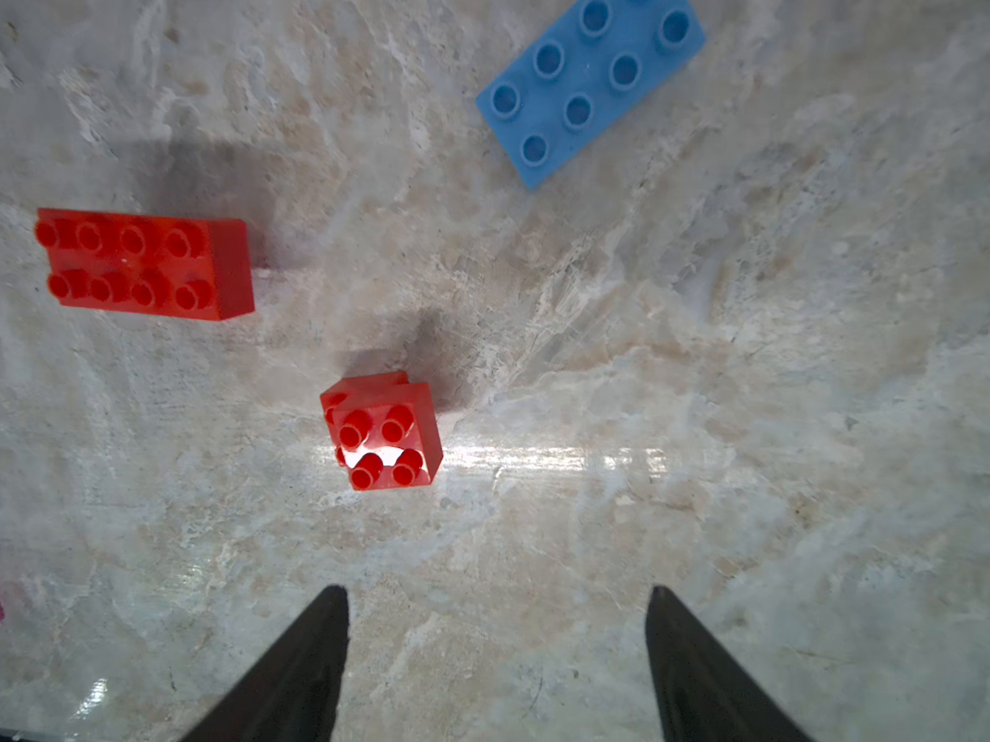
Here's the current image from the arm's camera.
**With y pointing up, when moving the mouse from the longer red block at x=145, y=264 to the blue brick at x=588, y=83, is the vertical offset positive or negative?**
positive

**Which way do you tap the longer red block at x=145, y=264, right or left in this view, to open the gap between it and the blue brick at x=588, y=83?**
left

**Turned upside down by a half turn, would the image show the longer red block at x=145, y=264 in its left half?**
no

